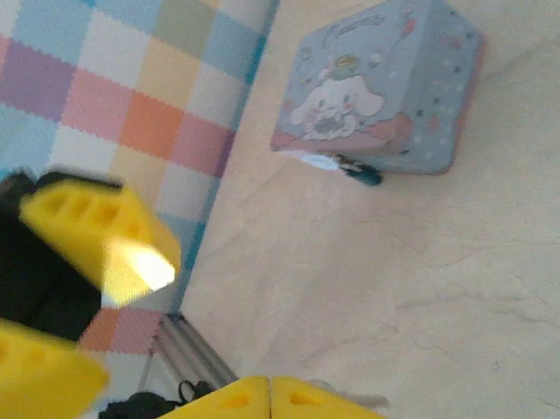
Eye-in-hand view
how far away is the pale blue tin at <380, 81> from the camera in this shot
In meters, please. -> 0.356 meters
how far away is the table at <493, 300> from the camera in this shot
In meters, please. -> 0.311 meters
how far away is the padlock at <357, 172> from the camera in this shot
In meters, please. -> 0.423 meters
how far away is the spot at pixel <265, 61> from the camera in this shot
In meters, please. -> 0.712 meters
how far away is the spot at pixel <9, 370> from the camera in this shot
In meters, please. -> 0.113 meters
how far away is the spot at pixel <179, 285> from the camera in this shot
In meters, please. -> 0.793 meters
